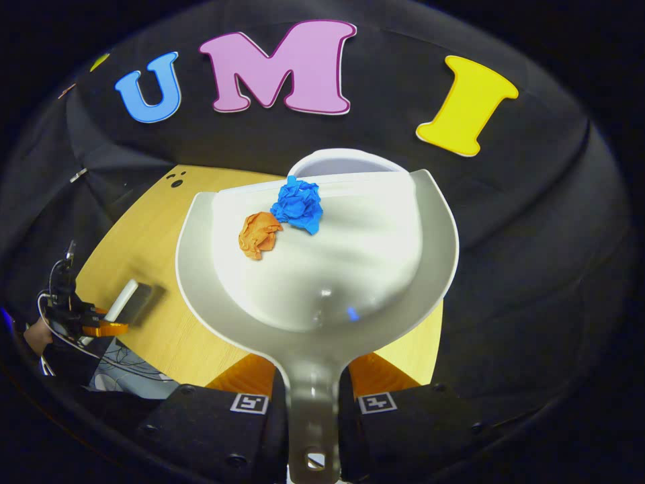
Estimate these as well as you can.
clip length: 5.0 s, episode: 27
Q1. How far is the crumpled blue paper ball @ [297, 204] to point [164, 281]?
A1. 37 cm

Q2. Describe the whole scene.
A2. A gripper holds a pale dustpan by its handle over a wooden table, with two crumpled wads, one blue and one orange, in view at the pan. Behind it, a black cloth backdrop carries large coloured letters. Another device with cables and an orange tip is at the left.

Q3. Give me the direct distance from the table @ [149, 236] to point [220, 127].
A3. 37 cm

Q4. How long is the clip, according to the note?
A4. The clip is 5.0 s long.

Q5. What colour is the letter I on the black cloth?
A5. The letter I is yellow.

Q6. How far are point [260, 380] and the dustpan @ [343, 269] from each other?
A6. 10 cm

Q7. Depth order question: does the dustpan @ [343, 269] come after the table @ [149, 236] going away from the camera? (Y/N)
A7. N

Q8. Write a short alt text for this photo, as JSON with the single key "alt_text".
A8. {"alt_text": "Wrist camera view of a gripper holding a pale dustpan, with two crumpled wads and colourful letters on a black backdrop"}

